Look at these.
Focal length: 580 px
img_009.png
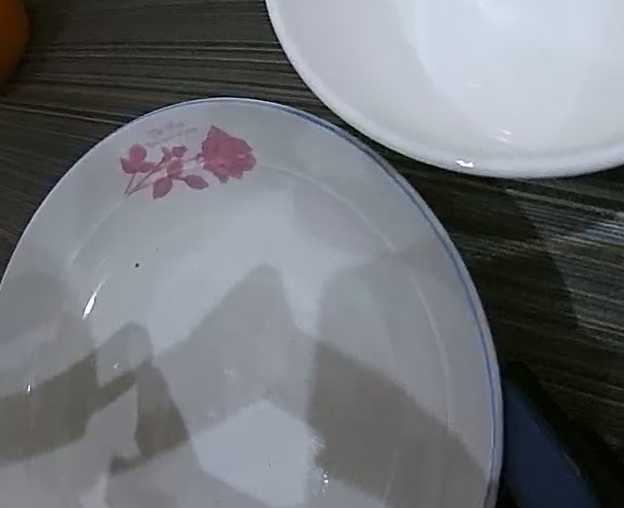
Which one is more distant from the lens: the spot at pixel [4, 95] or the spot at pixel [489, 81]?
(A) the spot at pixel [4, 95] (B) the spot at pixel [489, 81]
A
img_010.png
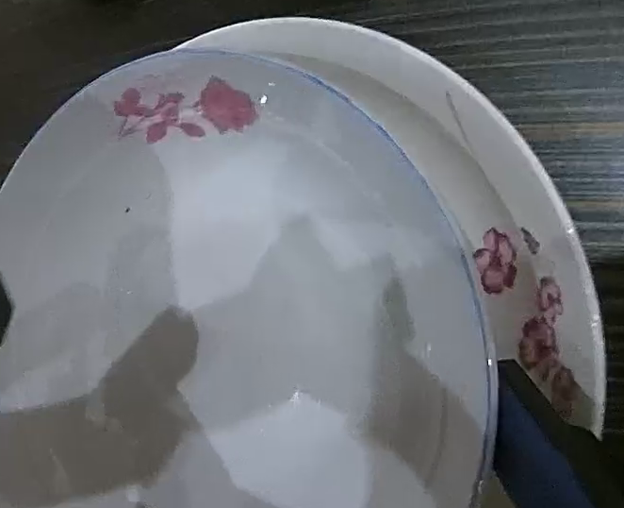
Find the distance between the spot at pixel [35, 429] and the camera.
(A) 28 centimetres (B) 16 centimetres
B
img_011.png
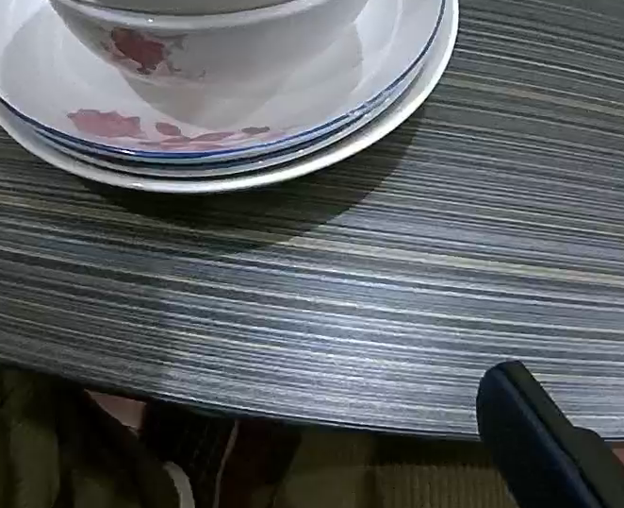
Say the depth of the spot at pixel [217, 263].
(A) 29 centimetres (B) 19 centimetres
B
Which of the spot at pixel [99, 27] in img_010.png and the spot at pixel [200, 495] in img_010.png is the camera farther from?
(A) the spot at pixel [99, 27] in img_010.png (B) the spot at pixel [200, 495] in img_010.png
A
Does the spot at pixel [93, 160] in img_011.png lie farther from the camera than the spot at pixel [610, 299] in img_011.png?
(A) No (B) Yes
A
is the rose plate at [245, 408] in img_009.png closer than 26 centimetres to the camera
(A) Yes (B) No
A
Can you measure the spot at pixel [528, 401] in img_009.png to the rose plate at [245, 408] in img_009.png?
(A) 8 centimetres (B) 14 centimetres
A
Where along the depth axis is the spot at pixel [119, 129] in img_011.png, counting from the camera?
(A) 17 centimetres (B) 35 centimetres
A
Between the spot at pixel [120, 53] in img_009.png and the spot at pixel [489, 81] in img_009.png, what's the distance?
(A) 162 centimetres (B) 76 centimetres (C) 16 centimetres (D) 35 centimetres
C
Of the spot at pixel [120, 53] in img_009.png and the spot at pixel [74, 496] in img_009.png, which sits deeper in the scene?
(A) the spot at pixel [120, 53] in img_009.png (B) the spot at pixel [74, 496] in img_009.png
A
